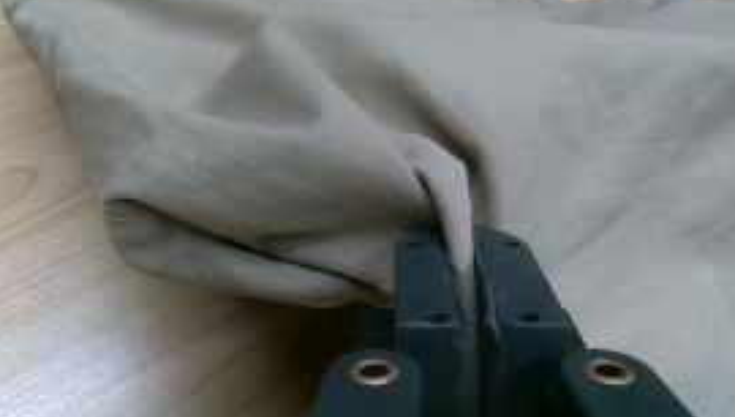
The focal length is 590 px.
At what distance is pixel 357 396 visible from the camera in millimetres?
66

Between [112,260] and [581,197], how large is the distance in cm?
14.8

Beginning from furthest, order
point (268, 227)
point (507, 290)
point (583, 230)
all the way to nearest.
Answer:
point (583, 230) → point (268, 227) → point (507, 290)

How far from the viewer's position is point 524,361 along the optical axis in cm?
7.6

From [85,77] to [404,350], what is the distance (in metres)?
0.107

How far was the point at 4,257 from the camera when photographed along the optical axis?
0.190 meters

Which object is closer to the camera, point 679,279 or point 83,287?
point 679,279

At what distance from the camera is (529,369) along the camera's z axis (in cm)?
7.6

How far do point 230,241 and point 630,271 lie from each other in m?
0.088

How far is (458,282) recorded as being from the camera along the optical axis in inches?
3.61

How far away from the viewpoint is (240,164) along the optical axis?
0.341 ft

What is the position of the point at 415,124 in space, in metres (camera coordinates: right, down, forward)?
(0.011, -0.018, 0.130)

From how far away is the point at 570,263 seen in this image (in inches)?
5.02

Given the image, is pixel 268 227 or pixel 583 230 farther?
pixel 583 230

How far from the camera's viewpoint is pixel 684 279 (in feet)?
0.437

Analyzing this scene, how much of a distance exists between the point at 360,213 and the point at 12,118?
6.83 inches

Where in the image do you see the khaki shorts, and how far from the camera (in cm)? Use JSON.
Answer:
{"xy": [341, 121], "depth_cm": 10.4}

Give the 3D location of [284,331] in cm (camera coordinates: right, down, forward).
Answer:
(-2.7, 4.1, 19.5)
